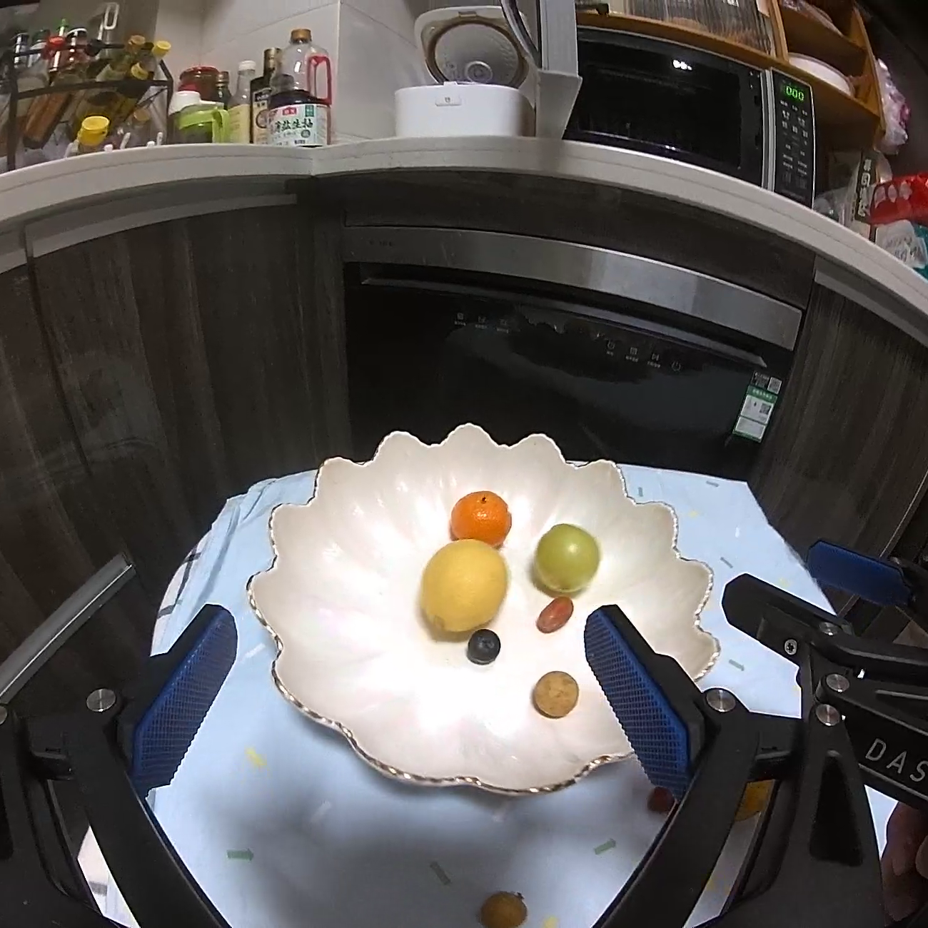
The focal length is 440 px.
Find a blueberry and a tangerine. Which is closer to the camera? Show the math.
Blueberry: at (484, 647), depth ≈ 25.3 cm
Tangerine: at (480, 517), depth ≈ 31.8 cm
Comparison: 25.3 < 31.8
Answer: blueberry
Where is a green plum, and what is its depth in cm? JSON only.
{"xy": [567, 557], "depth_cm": 27.8}
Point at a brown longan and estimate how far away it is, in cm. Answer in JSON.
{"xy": [556, 695], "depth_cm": 21.4}
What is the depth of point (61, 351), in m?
0.273
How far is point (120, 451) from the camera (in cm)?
36.6
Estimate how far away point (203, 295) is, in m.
0.404
